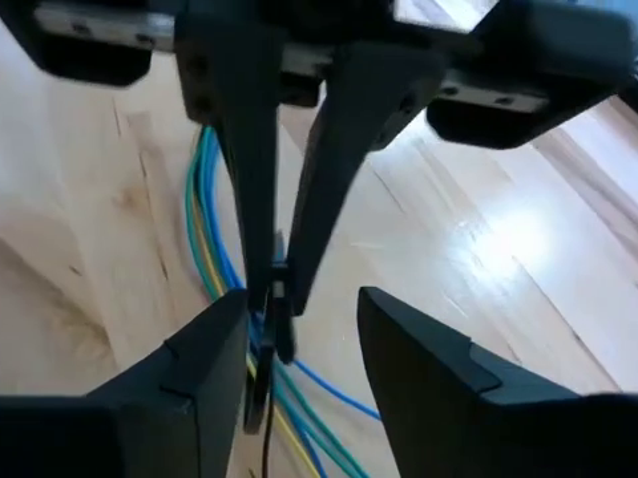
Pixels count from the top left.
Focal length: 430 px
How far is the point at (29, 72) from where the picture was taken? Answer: around 244 millimeters
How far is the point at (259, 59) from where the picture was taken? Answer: around 111 millimeters
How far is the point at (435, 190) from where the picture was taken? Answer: around 290 millimeters
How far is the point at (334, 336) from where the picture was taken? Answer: around 215 millimeters
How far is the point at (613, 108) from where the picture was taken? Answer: around 413 millimeters
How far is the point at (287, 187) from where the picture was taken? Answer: around 256 millimeters
